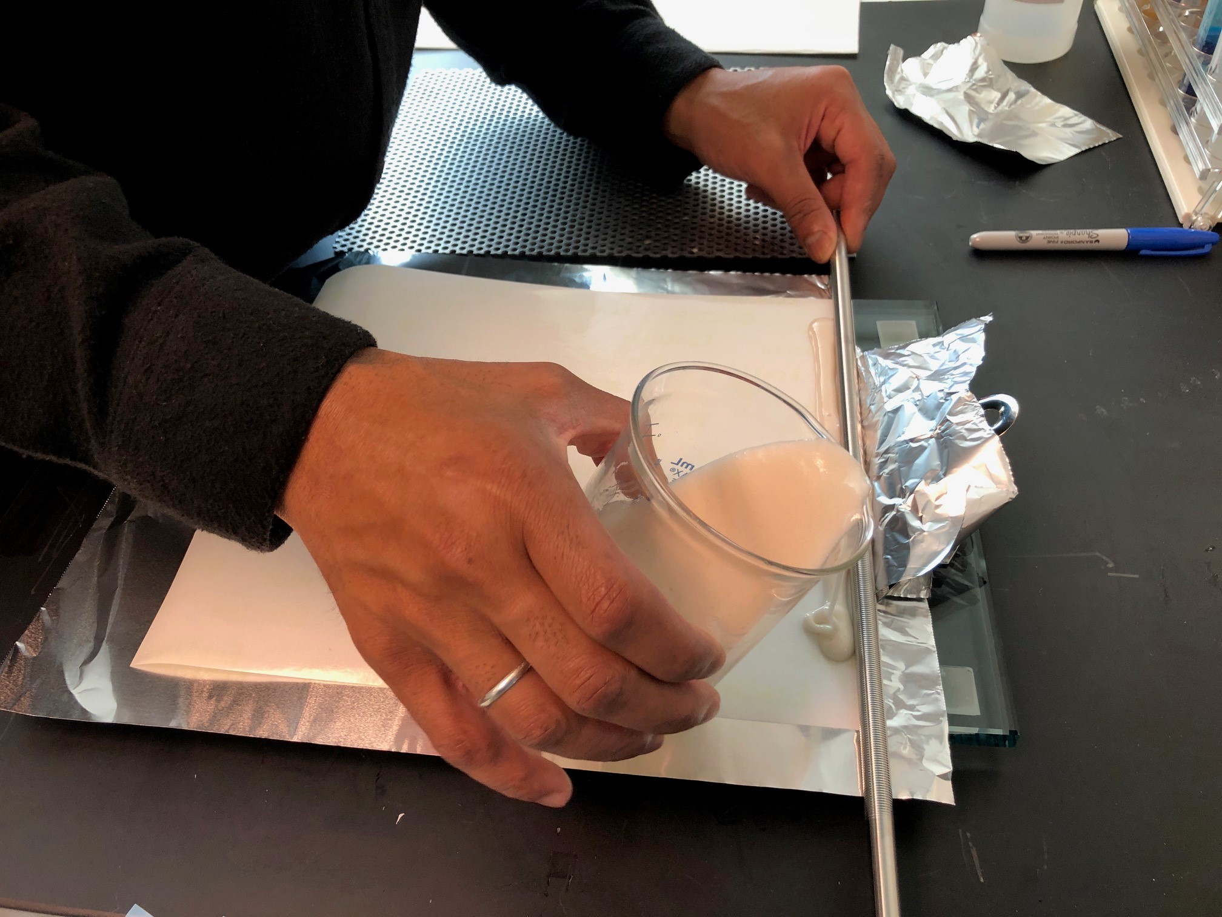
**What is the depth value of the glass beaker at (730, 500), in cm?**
Approx. 26.5 cm

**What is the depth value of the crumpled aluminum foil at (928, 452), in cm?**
Approx. 35.1 cm

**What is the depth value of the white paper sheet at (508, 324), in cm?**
Approx. 42.5 cm

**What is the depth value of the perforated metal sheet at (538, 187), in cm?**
Approx. 50.4 cm

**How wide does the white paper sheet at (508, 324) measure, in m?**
Approx. 0.236 m

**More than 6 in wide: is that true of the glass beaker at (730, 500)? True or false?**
False

